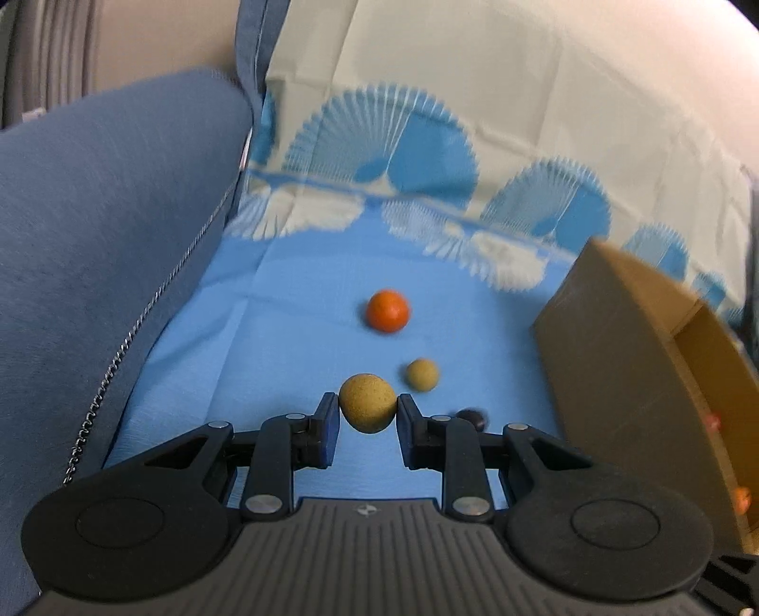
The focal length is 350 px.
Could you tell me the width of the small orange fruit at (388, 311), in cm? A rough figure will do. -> 4 centimetres.
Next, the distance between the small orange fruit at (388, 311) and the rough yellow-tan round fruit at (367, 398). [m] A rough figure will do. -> 0.17 metres.
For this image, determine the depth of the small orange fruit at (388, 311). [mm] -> 306 millimetres.
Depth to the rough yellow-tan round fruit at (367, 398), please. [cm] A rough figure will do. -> 14 centimetres.
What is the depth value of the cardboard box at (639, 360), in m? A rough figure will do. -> 0.22 metres.
